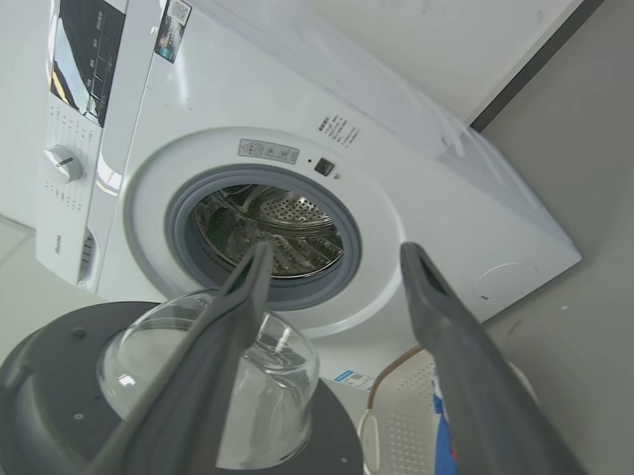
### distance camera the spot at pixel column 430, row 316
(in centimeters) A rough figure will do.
8cm

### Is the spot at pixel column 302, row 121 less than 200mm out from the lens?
no

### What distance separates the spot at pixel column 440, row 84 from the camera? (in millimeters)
910mm

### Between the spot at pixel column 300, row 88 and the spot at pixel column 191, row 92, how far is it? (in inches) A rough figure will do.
5in

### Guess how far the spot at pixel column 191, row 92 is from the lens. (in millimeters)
394mm

